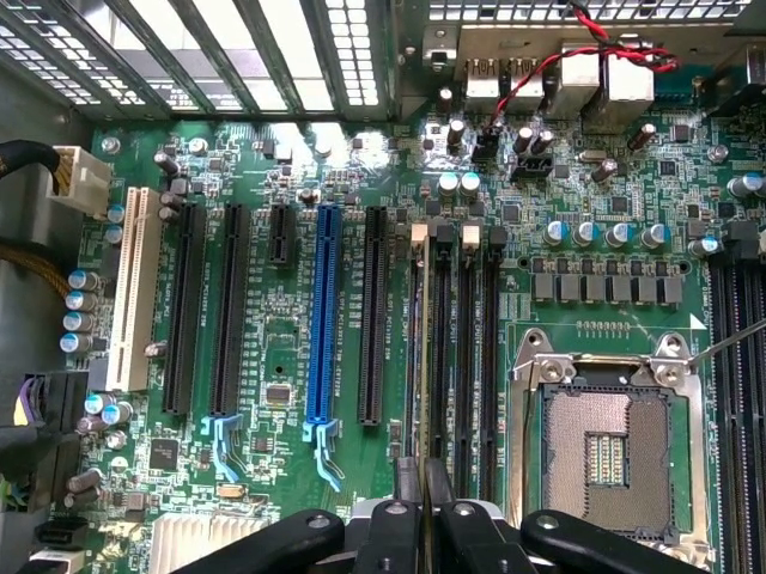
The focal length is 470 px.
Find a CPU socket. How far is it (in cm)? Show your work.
Location: (618, 449)
Edge pixels: (507, 444), (702, 450)
Apparent size = sqrt((702 - 507)^2 + (450 - 444)^2) = 195 px
Real size ≈ 7.8 cm
Distance from the camera = focal length * real size / apparent size = 470 * 7.8 / 195 = 18.8 cm
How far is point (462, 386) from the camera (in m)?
0.20
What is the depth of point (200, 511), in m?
0.20
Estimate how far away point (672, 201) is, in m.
0.20
